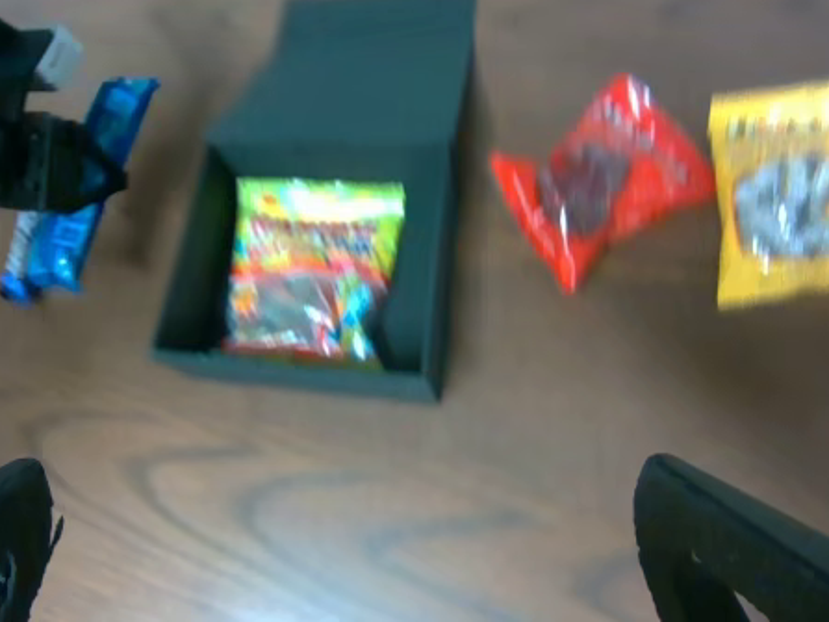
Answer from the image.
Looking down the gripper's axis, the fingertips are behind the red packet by 35 cm.
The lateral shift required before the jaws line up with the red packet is 21 cm to the right.
